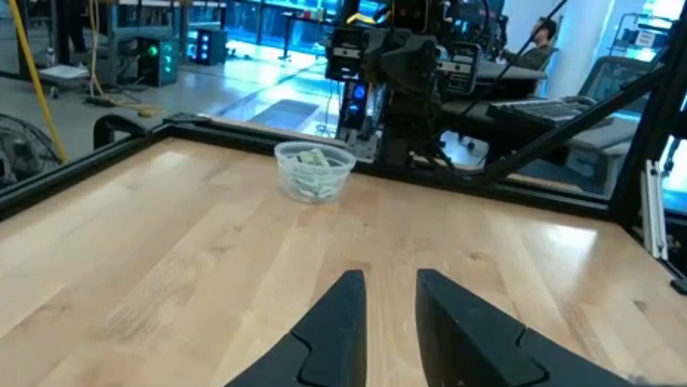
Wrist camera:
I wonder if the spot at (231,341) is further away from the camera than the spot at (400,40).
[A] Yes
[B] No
B
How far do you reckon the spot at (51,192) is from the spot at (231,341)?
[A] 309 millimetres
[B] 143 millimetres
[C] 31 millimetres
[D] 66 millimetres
A
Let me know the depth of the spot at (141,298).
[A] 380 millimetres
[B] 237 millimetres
A
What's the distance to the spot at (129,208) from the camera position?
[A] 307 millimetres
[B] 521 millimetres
B
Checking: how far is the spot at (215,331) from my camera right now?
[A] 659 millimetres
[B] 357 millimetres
B
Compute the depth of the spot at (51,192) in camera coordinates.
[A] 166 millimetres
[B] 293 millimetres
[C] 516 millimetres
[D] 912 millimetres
C
